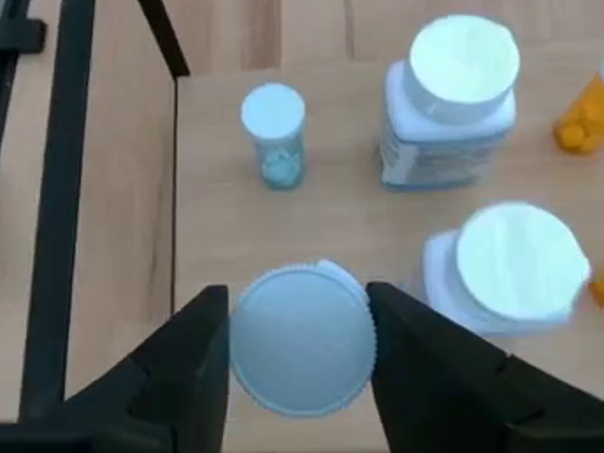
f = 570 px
<question>If the image is rotated 180 degrees, which side of the white cap located at (301, 322) does the white bottle located at (450, 85) end up on: left or right?
1. left
2. right</question>
<answer>1</answer>
<question>Suppose I rotate this shot 90° counterclockwise to make it portrait. Will the white bottle located at (450, 85) sit higher or lower in the frame than the small pale blue bottle located at (274, 111)?
1. lower
2. higher</question>
<answer>2</answer>
<question>Suppose someone insists the white cap located at (301, 322) is not farther from the camera than the white bottle located at (450, 85). Are they wrong or right?
1. wrong
2. right</question>
<answer>2</answer>
